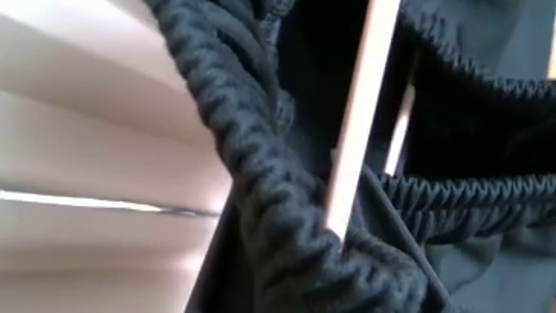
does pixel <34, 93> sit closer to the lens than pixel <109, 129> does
Yes.
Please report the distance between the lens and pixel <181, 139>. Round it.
Roughly 87 cm.
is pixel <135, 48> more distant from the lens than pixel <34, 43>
Yes.
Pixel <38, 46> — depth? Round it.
Roughly 59 cm.
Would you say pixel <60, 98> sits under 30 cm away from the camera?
No.
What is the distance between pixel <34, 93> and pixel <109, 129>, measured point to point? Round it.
Roughly 13 cm.
